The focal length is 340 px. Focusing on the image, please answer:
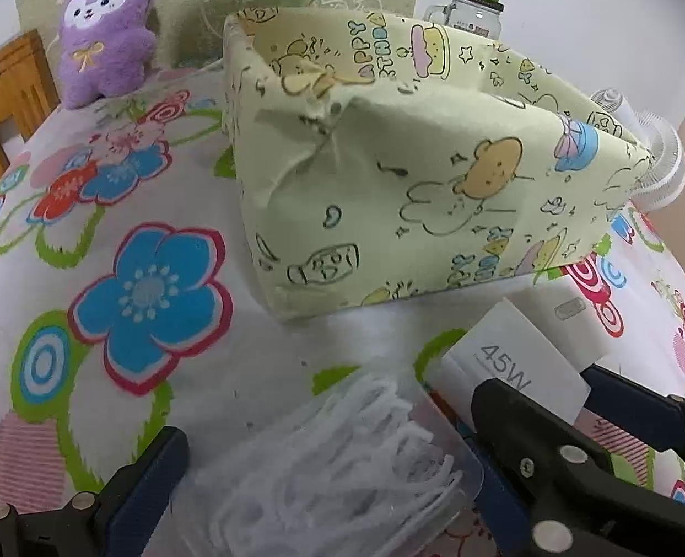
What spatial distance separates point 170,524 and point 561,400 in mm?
149

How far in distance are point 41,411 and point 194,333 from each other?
8.5 centimetres

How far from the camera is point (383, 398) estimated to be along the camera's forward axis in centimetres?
10.8

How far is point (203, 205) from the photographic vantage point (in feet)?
0.586

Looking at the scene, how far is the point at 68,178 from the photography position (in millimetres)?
197

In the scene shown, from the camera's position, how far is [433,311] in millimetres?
150

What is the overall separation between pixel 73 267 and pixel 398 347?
0.578 feet

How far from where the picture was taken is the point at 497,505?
65 mm

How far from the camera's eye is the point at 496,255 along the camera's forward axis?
0.447 feet

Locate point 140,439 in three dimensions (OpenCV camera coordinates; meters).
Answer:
(-0.076, 0.058, 0.100)

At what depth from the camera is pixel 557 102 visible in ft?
0.534

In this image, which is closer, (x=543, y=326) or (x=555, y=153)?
(x=555, y=153)

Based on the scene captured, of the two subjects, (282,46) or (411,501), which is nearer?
(411,501)

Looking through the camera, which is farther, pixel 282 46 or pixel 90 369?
pixel 282 46

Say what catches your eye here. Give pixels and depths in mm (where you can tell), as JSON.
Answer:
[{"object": "yellow-green cartoon-print fabric basket", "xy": [417, 181], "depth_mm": 87}, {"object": "purple plush toy", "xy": [106, 31]}]

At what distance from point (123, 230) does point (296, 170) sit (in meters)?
0.144

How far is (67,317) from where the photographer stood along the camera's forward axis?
0.126 metres

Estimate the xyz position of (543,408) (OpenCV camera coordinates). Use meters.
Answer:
(0.055, 0.032, 0.074)
